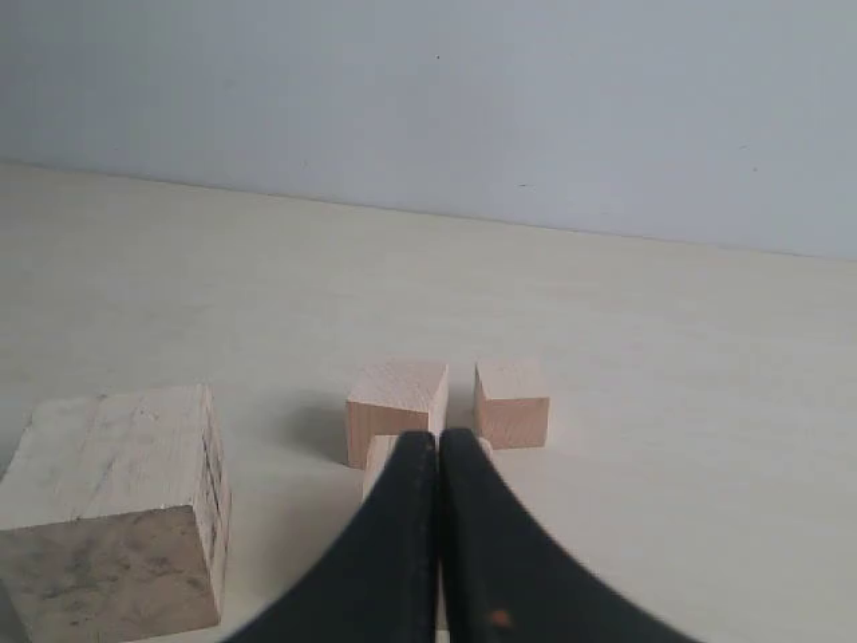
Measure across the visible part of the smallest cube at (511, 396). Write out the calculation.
True size ≈ 5.1 cm
Opposite edges: (511, 362), (511, 446)
Size in the image = 446 - 362 = 84 px
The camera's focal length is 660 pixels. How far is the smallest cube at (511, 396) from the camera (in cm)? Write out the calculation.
Distance from the camera = focal length * true size / size in the image = 660 * 5.1 / 84 = 40.1 cm
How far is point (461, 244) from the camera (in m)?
0.653
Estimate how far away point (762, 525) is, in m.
0.356
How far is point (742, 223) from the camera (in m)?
0.650
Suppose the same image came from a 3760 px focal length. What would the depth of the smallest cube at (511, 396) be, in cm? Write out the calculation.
Distance from the camera = focal length * true size / size in the image = 3760 * 5.1 / 84 = 228.3 cm
